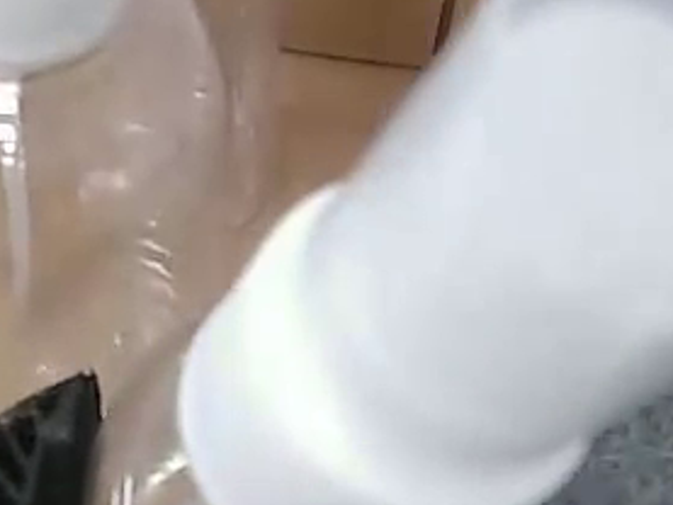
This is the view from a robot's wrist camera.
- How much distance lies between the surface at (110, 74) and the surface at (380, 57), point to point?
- ~121 millimeters
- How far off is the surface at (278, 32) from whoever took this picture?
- ~227 millimeters
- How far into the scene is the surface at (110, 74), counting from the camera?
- ~116 millimeters
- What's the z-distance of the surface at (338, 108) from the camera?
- ~236 millimeters
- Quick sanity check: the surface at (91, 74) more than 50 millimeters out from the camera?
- yes
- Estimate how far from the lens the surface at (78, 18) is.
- ~99 millimeters
